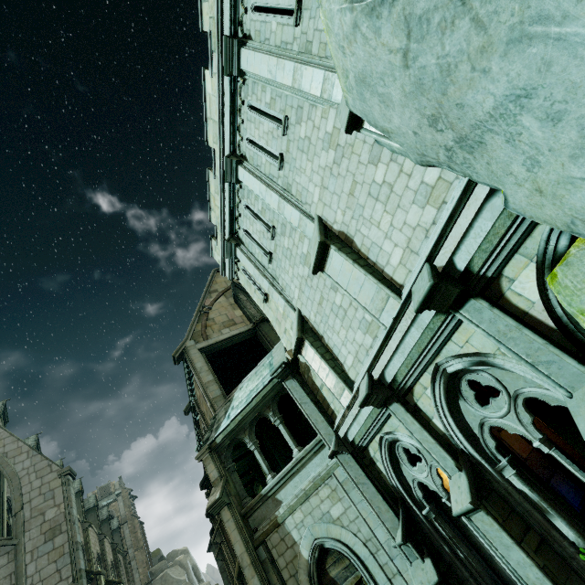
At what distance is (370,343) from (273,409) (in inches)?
228

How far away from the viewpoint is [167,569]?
4425 cm

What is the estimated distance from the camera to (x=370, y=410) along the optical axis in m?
7.53

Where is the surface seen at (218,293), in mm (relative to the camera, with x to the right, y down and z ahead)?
(-4915, 90, 19297)

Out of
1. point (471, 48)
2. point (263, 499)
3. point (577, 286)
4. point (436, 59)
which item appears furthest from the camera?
point (263, 499)

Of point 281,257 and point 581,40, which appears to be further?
point 281,257

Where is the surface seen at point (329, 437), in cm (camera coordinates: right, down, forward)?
(115, 450, 908)

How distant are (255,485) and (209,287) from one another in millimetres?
15394

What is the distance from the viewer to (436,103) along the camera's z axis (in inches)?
129

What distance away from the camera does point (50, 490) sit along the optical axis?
14.2 metres

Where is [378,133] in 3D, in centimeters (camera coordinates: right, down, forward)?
(146, -269, 496)

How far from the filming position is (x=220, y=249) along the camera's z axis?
1379 centimetres

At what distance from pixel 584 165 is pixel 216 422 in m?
13.4

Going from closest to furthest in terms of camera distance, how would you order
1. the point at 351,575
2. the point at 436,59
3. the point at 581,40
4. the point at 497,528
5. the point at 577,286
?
the point at 581,40 → the point at 436,59 → the point at 577,286 → the point at 497,528 → the point at 351,575

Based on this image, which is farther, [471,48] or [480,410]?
[480,410]

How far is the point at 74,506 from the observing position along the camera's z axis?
1414 centimetres

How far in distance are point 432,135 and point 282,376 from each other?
8.60 meters

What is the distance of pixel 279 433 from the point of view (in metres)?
15.1

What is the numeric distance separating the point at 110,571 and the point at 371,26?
50868mm

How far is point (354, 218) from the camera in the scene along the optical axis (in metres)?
6.56

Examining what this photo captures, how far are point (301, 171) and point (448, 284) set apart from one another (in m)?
5.12

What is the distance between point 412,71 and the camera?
315 cm

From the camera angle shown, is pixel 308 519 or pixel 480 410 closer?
pixel 480 410
